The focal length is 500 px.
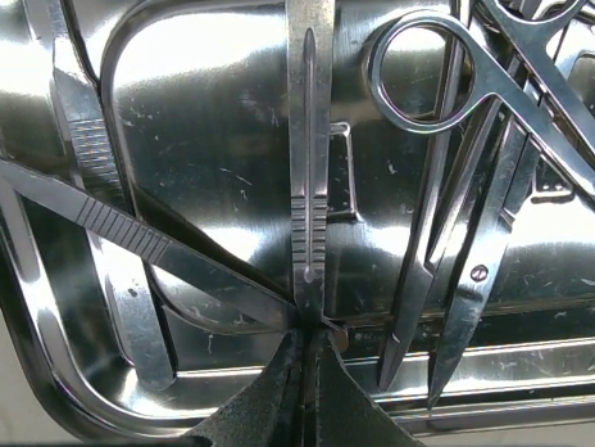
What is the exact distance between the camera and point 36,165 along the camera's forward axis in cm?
13.9

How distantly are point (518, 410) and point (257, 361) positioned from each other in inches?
3.37

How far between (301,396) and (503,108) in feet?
0.275

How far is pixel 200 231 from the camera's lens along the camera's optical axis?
142 mm

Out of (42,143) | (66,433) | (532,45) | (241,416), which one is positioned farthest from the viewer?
(66,433)

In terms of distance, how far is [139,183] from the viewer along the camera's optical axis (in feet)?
0.457

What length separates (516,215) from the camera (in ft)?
0.432

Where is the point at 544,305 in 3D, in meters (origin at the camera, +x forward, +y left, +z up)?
(0.142, -0.074, -0.024)

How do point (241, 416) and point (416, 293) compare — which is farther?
point (416, 293)

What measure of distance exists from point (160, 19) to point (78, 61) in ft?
0.077

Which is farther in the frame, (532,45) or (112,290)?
(112,290)

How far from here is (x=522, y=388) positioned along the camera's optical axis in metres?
0.151

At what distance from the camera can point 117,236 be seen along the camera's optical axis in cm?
14.0

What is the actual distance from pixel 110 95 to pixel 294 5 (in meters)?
0.052

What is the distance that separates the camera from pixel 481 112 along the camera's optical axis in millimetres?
123

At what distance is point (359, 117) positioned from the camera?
129 mm

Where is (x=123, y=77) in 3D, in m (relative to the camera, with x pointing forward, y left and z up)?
(0.131, 0.043, 0.036)

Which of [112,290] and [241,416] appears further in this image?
[112,290]

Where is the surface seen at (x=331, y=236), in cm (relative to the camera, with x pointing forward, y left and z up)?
(13.9, -1.0, -0.4)

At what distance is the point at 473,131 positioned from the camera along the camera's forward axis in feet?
0.412

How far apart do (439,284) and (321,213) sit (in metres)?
0.040

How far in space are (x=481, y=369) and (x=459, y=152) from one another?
6.9 centimetres

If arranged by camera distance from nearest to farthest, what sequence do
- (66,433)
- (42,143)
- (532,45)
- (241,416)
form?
(241,416)
(532,45)
(42,143)
(66,433)
